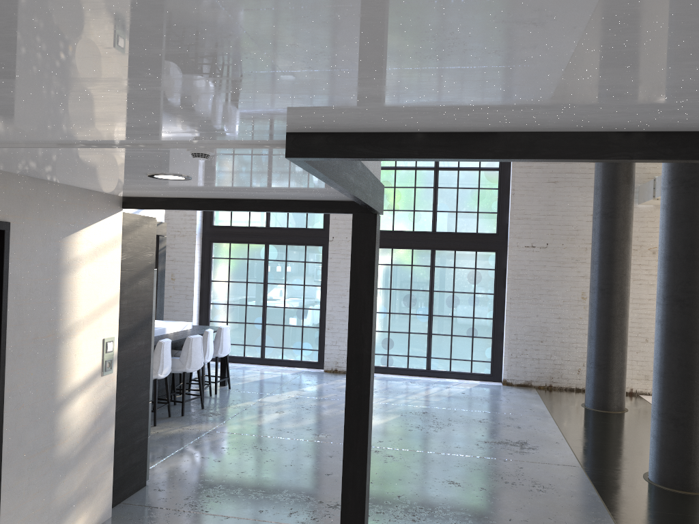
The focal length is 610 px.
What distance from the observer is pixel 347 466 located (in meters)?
3.86

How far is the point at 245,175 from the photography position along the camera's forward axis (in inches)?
119

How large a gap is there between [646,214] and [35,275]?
352 inches

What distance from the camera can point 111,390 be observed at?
4255 millimetres

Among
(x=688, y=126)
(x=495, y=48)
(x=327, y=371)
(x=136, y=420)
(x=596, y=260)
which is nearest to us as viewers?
(x=495, y=48)

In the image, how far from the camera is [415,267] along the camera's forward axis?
34.6 ft

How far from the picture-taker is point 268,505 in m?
4.62

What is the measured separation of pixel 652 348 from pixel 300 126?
924 centimetres

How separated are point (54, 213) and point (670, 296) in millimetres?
4982

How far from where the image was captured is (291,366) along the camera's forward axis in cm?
1091

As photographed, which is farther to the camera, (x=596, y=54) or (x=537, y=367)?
(x=537, y=367)

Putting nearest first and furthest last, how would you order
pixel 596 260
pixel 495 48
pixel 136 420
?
1. pixel 495 48
2. pixel 136 420
3. pixel 596 260

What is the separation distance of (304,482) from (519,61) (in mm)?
4573

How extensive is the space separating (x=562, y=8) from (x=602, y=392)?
827cm

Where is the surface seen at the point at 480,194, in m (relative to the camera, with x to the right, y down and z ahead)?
(2.24, -1.31, 10.33)

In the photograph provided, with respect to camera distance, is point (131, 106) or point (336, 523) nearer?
point (131, 106)

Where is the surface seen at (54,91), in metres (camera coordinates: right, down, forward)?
(-0.78, -0.48, 1.60)

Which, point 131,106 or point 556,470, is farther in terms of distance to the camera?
point 556,470

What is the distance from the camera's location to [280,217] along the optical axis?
36.1 feet

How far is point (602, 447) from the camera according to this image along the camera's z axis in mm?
6569

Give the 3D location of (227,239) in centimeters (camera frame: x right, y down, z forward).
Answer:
(-224, -59, 1114)

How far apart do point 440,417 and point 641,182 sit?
5137 mm

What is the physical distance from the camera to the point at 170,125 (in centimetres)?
196
